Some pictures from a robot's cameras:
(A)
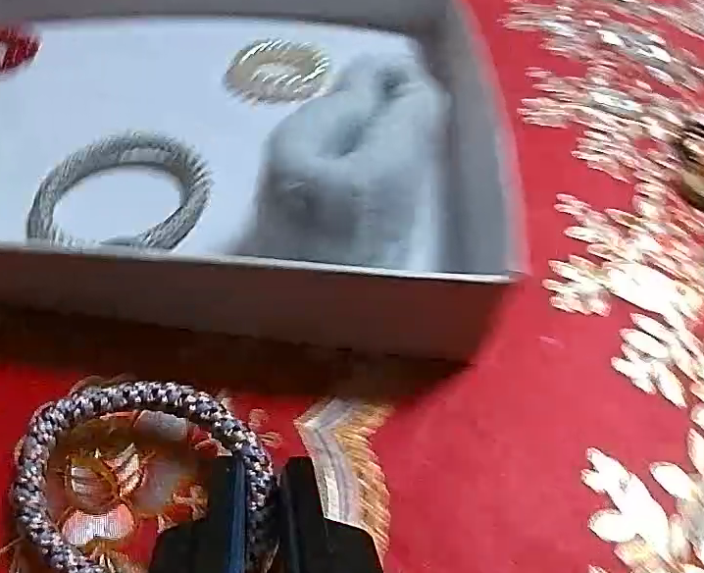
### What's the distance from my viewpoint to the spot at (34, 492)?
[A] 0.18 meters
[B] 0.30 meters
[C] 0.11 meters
[C] 0.11 meters

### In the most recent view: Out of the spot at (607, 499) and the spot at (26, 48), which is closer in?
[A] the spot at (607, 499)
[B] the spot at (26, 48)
[A] the spot at (607, 499)

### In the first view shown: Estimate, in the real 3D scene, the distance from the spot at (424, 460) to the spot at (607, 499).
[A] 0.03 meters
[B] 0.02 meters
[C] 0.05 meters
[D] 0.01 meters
[C] 0.05 meters

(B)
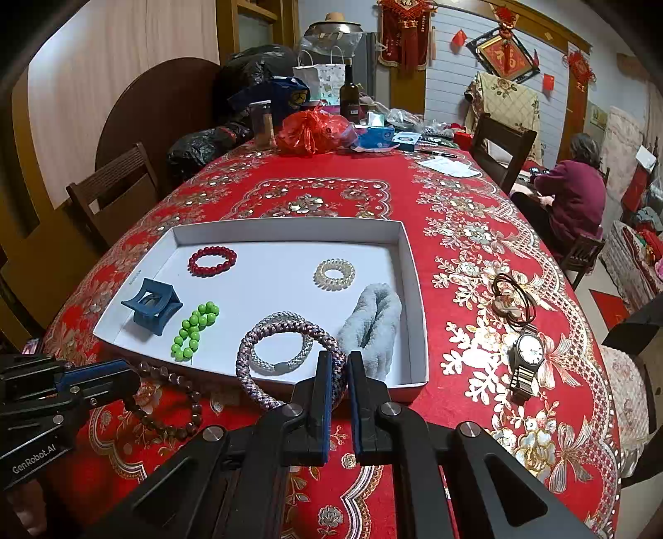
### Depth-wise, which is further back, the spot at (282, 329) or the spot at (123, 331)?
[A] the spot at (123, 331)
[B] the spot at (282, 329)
[A] the spot at (123, 331)

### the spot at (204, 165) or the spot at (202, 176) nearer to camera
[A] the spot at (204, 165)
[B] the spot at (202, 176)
[B] the spot at (202, 176)

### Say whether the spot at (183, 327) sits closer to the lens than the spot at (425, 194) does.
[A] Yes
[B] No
[A] Yes

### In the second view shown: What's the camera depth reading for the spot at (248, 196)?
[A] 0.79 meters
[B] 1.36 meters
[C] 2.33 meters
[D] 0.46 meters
[D] 0.46 meters

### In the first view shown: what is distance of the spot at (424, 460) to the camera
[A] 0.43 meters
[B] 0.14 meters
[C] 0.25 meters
[B] 0.14 meters

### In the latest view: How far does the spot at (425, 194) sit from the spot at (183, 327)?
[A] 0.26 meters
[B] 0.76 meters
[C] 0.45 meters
[C] 0.45 meters

